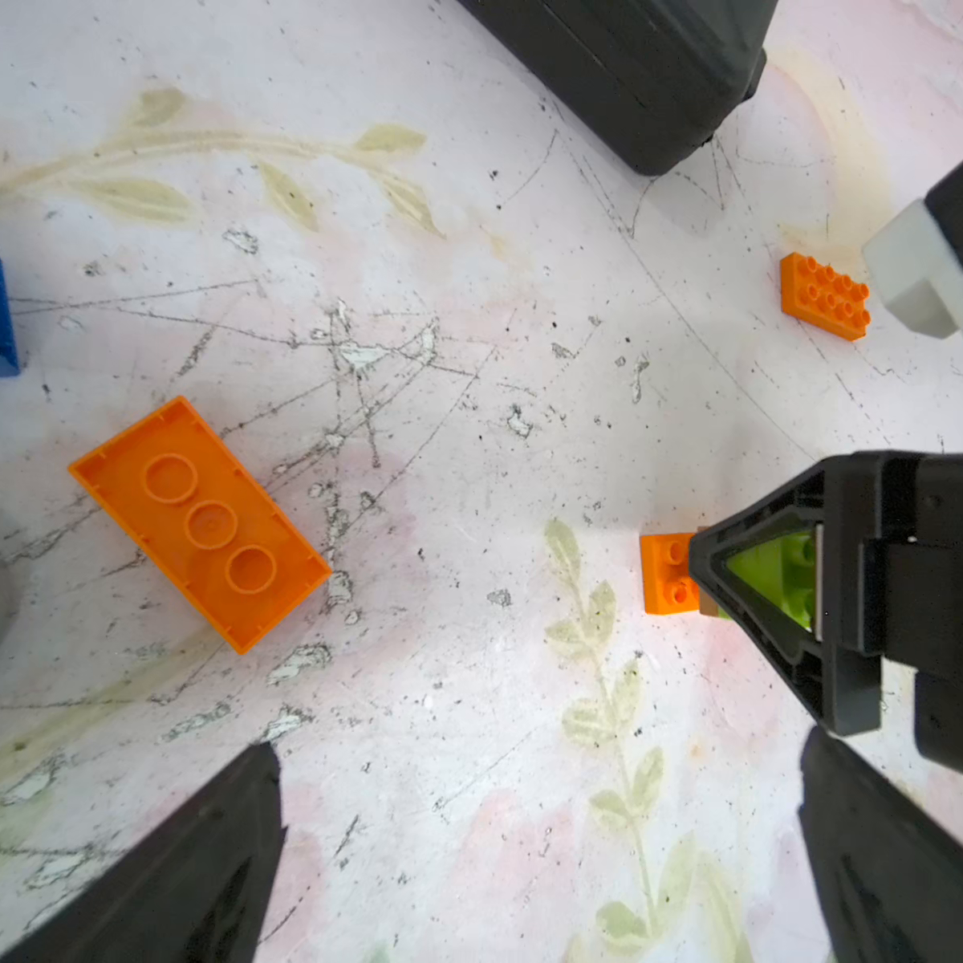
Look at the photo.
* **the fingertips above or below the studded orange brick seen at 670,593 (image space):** Below
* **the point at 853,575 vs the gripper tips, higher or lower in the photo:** Higher
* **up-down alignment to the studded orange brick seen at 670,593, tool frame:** Down 5.8 cm
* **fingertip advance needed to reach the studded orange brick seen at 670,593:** 11.8 cm
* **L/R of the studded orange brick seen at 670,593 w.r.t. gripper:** Right
